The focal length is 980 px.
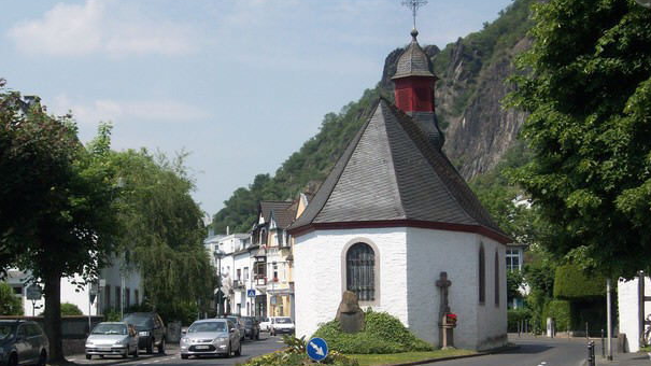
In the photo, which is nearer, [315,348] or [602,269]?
[602,269]

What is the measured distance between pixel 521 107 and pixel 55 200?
13.3 metres

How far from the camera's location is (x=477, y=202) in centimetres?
4654

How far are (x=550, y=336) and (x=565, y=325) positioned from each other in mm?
1290

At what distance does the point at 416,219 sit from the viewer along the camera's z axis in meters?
36.3

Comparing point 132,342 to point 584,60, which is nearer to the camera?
point 584,60

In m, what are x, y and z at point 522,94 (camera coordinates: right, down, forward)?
(3.70, -1.67, 18.33)

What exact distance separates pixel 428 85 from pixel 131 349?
20.4 m

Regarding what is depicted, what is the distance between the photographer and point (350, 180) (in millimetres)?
38371

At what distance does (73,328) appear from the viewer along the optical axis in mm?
40738

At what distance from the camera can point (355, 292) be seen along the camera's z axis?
120ft

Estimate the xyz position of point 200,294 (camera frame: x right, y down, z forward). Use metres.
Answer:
(-6.54, 5.83, 51.22)

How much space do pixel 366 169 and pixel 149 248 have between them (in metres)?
15.8

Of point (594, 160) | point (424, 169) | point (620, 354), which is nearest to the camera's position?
point (594, 160)

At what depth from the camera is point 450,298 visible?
123 feet

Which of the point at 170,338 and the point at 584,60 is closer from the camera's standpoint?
the point at 584,60

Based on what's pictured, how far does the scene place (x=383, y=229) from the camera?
3653 centimetres

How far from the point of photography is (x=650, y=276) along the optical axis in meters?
17.1

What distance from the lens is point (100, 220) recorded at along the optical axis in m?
29.7

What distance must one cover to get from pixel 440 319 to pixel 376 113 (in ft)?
29.8

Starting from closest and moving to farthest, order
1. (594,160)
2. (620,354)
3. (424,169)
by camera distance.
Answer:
(594,160), (620,354), (424,169)

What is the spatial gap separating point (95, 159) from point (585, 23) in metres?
19.2

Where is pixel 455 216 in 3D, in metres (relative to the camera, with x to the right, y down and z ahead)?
(5.08, 1.32, 38.08)
